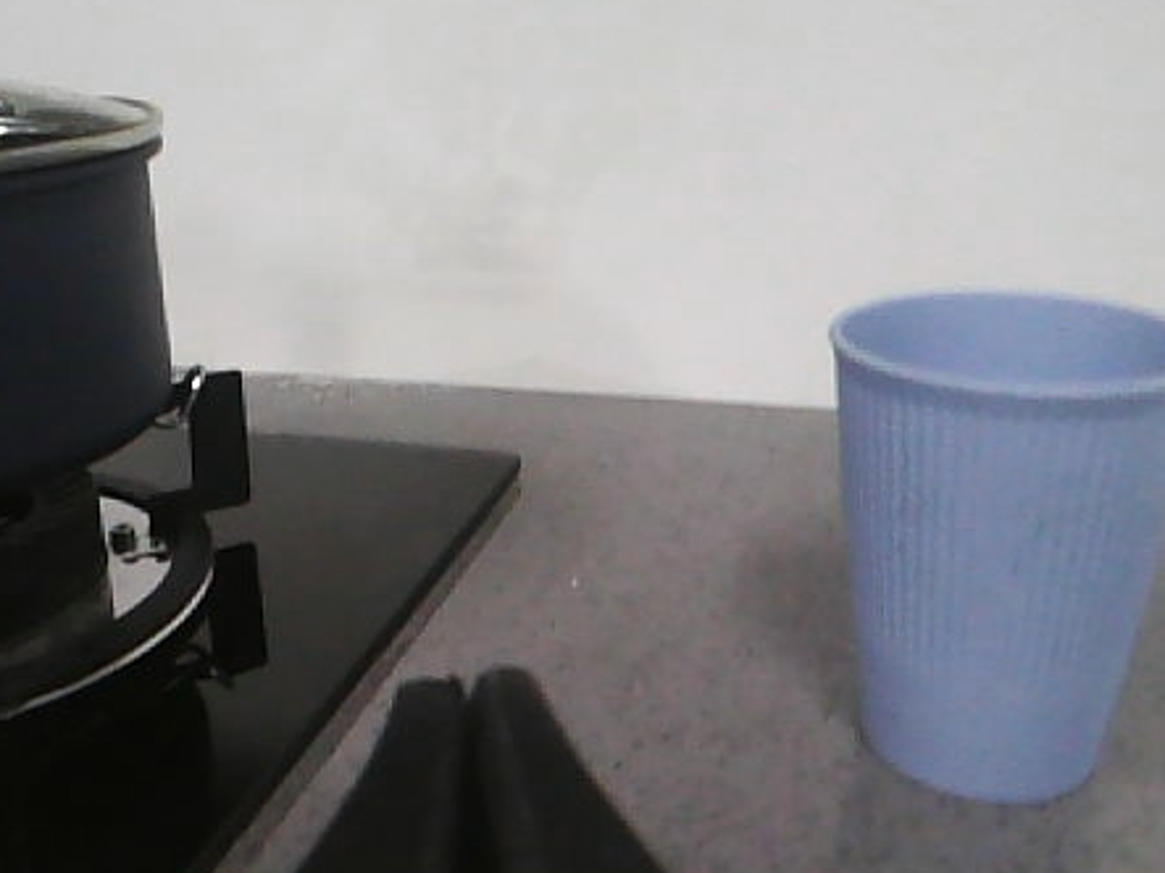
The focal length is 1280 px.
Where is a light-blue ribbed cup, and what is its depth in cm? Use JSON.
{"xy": [1011, 422], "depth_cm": 27.4}
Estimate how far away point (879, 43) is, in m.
0.537
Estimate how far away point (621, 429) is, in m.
0.544
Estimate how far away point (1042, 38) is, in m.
0.521
